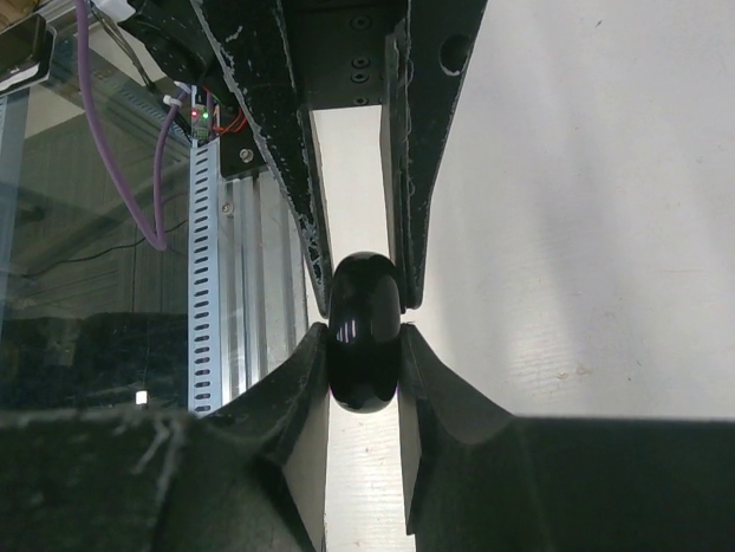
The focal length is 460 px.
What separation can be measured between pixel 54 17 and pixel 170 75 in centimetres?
42.9

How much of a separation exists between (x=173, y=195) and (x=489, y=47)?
1.140 feet

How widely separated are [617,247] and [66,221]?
1.944ft

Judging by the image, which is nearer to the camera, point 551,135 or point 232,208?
point 551,135

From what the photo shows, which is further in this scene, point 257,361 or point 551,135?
point 257,361

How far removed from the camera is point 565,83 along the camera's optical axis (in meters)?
0.355

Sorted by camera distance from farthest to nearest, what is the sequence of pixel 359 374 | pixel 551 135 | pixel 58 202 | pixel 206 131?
pixel 58 202
pixel 206 131
pixel 551 135
pixel 359 374

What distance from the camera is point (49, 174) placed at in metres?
0.594

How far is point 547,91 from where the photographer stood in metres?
0.359

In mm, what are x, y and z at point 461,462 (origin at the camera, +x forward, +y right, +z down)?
(47, 10, 19)

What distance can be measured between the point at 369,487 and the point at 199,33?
1.239ft

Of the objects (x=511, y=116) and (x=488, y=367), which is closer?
(x=488, y=367)

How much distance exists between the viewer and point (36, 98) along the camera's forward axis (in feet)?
2.120

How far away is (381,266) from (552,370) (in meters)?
0.222

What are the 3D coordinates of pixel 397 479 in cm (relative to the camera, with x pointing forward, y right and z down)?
(33.5, 2.2, 14.9)

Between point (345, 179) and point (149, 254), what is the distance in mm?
234

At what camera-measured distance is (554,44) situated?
36.6 centimetres

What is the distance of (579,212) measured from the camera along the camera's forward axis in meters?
0.329

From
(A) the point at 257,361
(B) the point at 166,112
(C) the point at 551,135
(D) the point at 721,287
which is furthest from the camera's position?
(B) the point at 166,112

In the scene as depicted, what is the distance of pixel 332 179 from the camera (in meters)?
0.416

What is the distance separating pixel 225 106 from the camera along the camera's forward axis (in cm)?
46.6

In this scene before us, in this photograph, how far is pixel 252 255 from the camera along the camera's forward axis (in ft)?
1.423

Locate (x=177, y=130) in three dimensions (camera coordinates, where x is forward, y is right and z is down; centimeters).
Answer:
(51.7, -21.3, -16.3)
